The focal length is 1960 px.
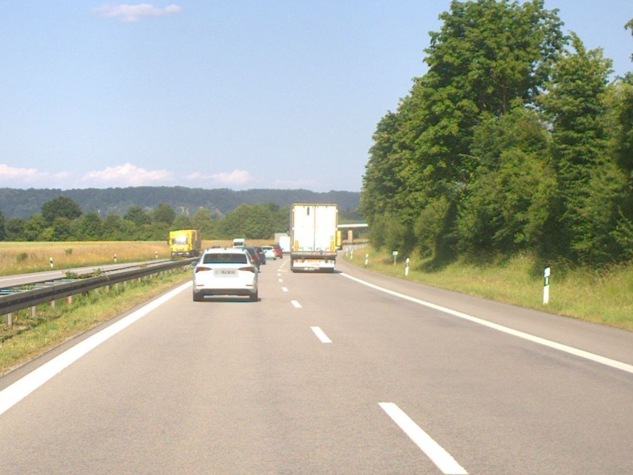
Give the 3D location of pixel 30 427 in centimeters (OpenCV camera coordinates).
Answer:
(-238, 157, 1625)

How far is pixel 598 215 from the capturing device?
6818 cm

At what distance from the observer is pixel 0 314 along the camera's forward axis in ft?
91.6

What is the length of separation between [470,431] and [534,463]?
2.34 m

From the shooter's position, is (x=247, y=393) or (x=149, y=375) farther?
(x=149, y=375)

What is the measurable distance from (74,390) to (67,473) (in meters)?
7.29

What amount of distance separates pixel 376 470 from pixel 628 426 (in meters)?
4.45

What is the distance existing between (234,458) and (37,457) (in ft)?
4.62

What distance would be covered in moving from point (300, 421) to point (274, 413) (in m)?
0.85

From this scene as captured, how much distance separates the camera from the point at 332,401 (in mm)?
19069

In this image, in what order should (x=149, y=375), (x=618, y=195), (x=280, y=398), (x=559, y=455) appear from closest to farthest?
(x=559, y=455) < (x=280, y=398) < (x=149, y=375) < (x=618, y=195)

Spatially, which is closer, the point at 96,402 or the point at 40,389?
the point at 96,402

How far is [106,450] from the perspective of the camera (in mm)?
14513

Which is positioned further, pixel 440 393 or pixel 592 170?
pixel 592 170

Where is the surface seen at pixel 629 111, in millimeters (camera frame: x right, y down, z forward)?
(9137, -3663, 57839)

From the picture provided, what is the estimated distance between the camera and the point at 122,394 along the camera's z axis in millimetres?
19544

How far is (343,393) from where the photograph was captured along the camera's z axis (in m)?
20.0

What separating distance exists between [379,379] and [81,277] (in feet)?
80.8

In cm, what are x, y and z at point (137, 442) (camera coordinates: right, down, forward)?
(-139, 157, 1515)

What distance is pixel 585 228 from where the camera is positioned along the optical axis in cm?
7308

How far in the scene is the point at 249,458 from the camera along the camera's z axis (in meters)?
14.1

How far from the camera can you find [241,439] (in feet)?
50.5

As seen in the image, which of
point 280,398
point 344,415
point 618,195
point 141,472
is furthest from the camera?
point 618,195
